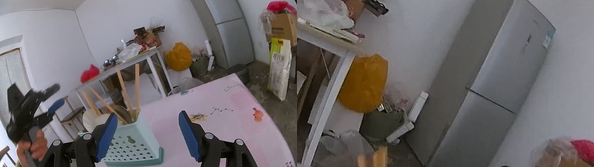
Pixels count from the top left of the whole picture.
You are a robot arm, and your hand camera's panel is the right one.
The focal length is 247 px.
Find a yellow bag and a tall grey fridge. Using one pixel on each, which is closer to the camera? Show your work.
Yellow bag: at (363, 87), depth ≈ 163.9 cm
Tall grey fridge: at (491, 79), depth ≈ 188.3 cm
Comparison: 163.9 < 188.3
Closer to the camera: yellow bag
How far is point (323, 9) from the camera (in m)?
0.838
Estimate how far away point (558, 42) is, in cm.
201.4
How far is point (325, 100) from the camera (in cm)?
90.8
